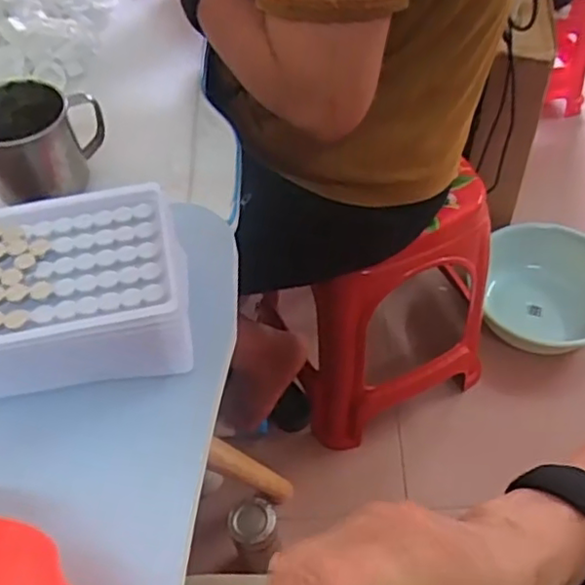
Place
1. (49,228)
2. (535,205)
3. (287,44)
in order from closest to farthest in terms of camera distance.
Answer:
(49,228) → (287,44) → (535,205)

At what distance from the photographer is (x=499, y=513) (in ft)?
1.020

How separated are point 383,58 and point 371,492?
76.5 cm

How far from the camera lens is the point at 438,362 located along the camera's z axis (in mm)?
1085

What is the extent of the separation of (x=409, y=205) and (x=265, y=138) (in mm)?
180

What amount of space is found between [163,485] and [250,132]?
44.8 cm

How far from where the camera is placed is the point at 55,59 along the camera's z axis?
67.6cm

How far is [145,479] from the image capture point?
0.372 m

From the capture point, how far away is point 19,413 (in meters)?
0.393

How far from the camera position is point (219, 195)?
62.8 centimetres

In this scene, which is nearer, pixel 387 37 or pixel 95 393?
pixel 95 393

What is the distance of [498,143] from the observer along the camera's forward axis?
1.284 m

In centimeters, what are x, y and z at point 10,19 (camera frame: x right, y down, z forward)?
(-27.1, -26.2, 66.7)

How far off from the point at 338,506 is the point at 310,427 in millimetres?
147

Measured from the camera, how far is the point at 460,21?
2.042 ft

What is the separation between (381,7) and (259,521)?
24.90 inches

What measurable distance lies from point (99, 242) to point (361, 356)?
0.675 metres

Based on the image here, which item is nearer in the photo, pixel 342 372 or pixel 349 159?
pixel 349 159

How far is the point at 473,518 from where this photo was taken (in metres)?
0.312

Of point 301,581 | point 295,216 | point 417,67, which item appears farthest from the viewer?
point 295,216

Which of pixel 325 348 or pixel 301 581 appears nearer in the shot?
pixel 301 581

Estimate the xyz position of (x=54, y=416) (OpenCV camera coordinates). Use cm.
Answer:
(-14.2, 7.5, 39.2)

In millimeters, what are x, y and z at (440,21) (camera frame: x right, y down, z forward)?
(137, -247, 606)
